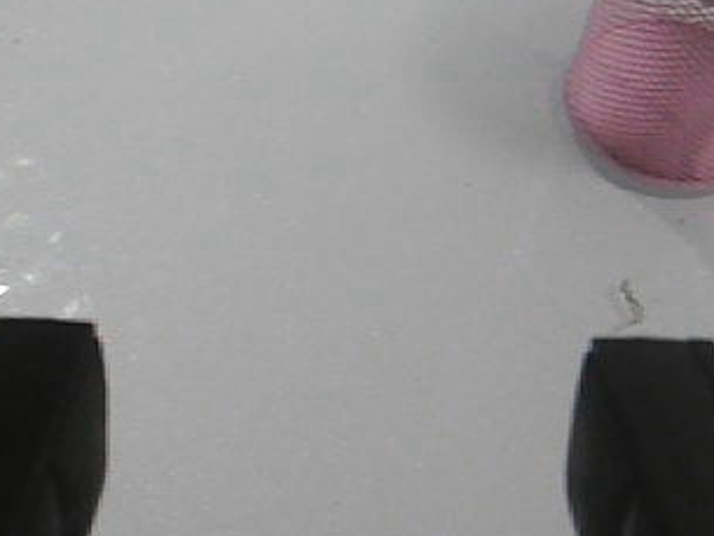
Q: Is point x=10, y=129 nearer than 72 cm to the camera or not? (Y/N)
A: Y
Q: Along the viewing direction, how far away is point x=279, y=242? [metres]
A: about 0.394 m
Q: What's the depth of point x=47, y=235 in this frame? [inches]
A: about 15.4 in
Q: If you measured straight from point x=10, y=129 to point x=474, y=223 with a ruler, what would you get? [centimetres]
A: about 17.1 cm
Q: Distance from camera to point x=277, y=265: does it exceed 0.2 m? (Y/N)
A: Y
